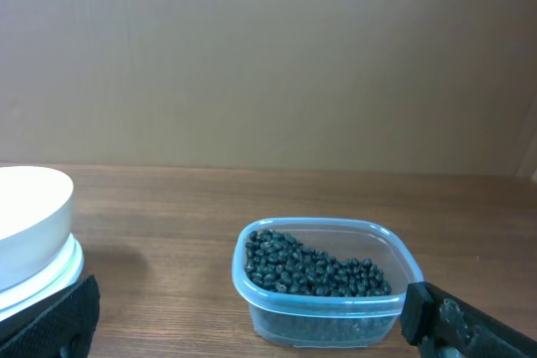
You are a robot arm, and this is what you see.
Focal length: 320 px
the bowl at pixel column 6, row 204 forward distance from tips along the tool axis (inches) = 9.6
required lateral move for the bowl at pixel column 6, row 204 = left
